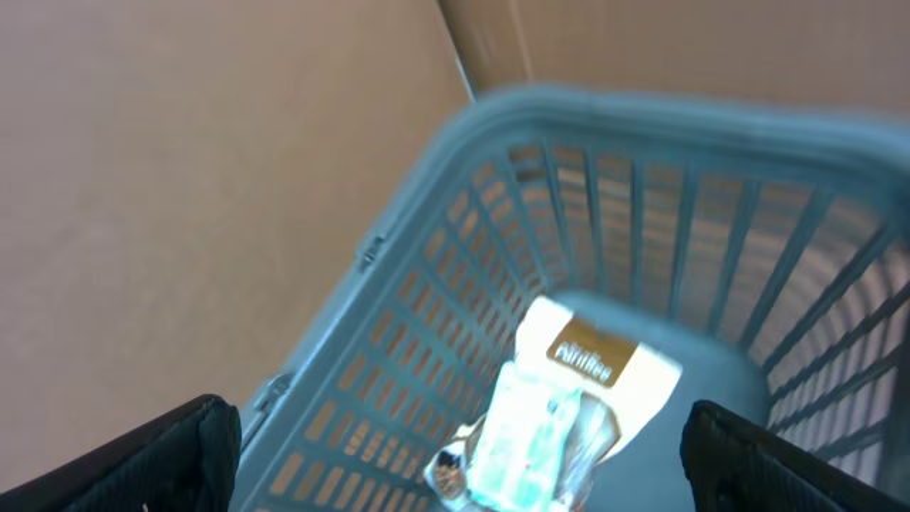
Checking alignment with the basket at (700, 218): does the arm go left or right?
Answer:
right
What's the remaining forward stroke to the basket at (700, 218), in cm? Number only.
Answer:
21.5
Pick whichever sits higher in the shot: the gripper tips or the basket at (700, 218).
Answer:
the basket at (700, 218)
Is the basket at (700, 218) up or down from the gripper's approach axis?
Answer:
down
